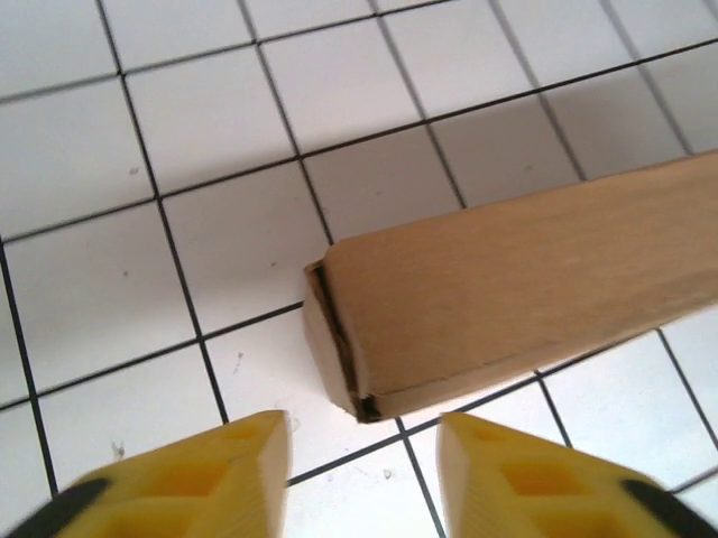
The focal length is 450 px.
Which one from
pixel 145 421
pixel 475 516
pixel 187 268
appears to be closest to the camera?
pixel 475 516

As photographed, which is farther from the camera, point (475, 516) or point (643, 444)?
point (643, 444)

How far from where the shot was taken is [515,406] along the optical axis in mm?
290

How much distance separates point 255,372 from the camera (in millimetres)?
277

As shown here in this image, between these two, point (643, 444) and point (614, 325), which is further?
point (643, 444)

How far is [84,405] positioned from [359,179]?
0.225 metres

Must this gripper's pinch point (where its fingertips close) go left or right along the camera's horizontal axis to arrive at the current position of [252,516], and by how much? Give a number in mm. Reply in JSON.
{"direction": "left", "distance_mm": 17}

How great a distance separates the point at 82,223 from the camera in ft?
0.940

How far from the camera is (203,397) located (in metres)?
0.270

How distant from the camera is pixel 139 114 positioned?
1.012 feet

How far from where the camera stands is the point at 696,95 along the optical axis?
36.9 centimetres

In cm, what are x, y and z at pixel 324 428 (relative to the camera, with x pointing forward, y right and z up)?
(27.3, -2.0, -9.7)

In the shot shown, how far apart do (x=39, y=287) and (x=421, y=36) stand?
12.87 inches

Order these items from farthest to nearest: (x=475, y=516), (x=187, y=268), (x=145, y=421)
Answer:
(x=187, y=268)
(x=145, y=421)
(x=475, y=516)

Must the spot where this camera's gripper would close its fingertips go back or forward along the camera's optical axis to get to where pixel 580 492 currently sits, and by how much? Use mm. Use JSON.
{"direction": "back", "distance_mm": 31}

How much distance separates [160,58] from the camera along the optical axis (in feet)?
1.052

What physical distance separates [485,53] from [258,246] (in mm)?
239

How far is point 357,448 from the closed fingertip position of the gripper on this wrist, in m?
0.194

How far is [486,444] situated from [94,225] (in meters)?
0.293

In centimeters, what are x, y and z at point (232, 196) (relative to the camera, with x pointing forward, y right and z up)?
(30.2, -8.5, 5.1)

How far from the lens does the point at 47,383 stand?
26.2cm

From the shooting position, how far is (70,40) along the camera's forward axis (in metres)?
0.316

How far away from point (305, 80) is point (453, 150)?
122 mm

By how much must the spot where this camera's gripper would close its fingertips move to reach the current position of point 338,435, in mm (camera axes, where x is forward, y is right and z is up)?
(179, -13, -67)

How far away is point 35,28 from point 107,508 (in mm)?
383

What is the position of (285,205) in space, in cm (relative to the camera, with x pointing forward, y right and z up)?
(30.5, -4.9, 4.5)
